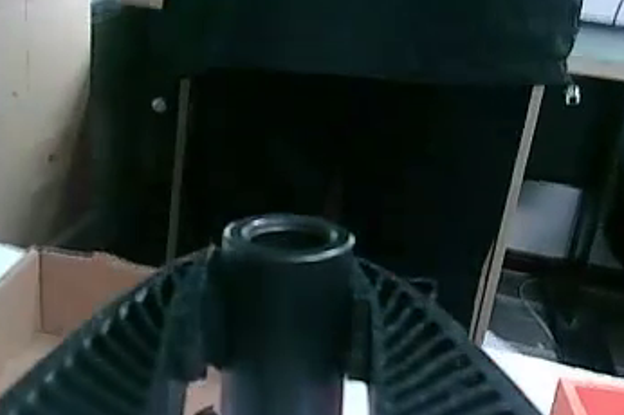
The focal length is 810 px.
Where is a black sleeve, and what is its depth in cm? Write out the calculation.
Position in the image: (287, 349)
Edges: (228, 348), (350, 348)
Size in pixels = 350 - 228 = 122 px
Physical size ≈ 2.0 cm
Depth = focal length × physical size / size in pixels = 810 × 2.0 / 122 = 13.3 cm
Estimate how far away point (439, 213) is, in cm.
85.6
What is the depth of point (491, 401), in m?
0.096
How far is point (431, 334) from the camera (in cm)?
11.3
